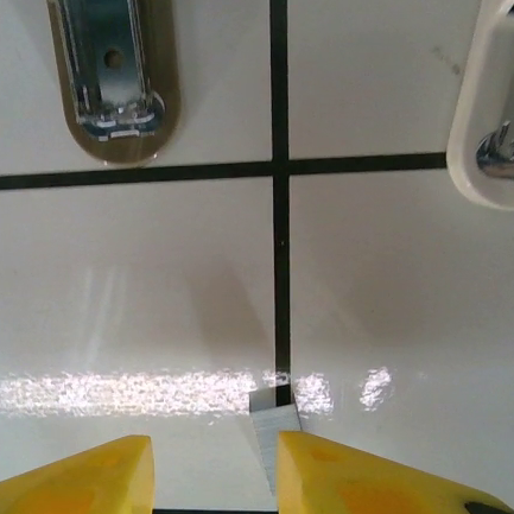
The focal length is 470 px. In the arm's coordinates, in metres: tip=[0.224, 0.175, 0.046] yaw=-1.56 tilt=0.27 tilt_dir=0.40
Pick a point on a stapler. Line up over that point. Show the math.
Stapler: at (108, 77)
Going straight down, the gripper lands at: (225, 382)
Offset right in the image: about -0.022 m
Offset up in the image: about 0.075 m
Image right, in the arm's axes = (cos(yaw), sin(yaw)) = (cos(-1.56), sin(-1.56)) = (0.011, -1.000)
Image up, in the arm's axes = (-sin(yaw), cos(yaw)) = (1.000, 0.011)
Move = offset right * image right + offset up * image up = -0.022 * (0.011, -1.000) + 0.075 * (1.000, 0.011) = (0.075, 0.023) m
Goal = tip + move = (0.224, 0.175) + (0.075, 0.023) = (0.299, 0.198) m
Length of the move = sqrt(0.075^2 + 0.023^2) = 0.078 m
Lined up to begin with (within 0.02 m)? 0.078 >= 0.02, so no
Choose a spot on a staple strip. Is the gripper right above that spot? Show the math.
Staple strip: at (275, 411)
Going straight down, the gripper lands at: (225, 382)
Offset right in the image: about 0.014 m
Offset up in the image: about -0.009 m
Image right, in the arm's axes = (cos(yaw), sin(yaw)) = (cos(-1.56), sin(-1.56)) = (0.011, -1.000)
Image up, in the arm's axes = (-sin(yaw), cos(yaw)) = (1.000, 0.011)
Move = offset right * image right + offset up * image up = 0.014 * (0.011, -1.000) + (-0.009) * (1.000, 0.011) = (-0.009, -0.014) m
Goal = tip + move = (0.224, 0.175) + (-0.009, -0.014) = (0.215, 0.161) m
Length of the move = sqrt((-0.009)^2 + (-0.014)^2) = 0.017 m
Lined up (within 0.02 m)? 0.017 < 0.02, so yes
